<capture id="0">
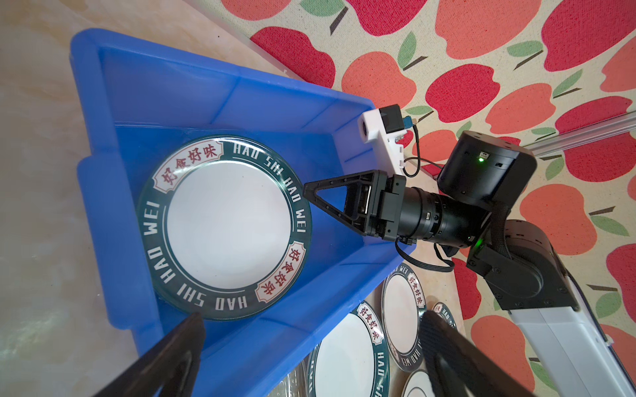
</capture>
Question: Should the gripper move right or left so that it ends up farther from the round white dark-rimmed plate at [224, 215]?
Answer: right

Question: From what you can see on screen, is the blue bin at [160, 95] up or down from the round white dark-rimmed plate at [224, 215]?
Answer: up

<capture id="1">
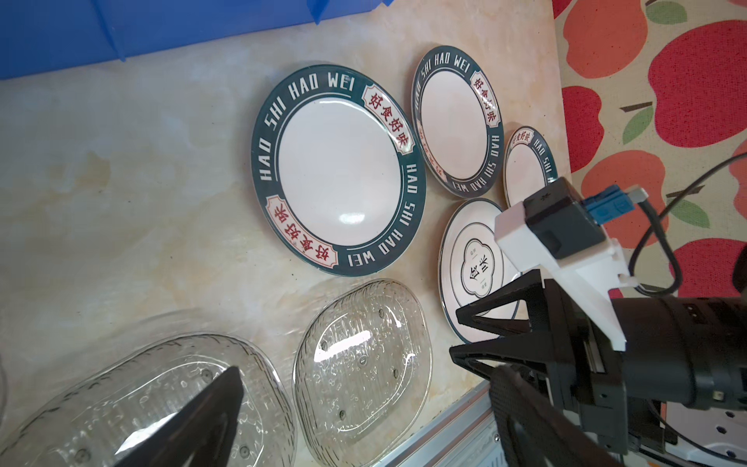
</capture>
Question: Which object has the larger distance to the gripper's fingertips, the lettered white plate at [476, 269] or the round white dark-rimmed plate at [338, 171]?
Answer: lettered white plate

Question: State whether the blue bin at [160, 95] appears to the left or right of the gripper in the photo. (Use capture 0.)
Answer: left

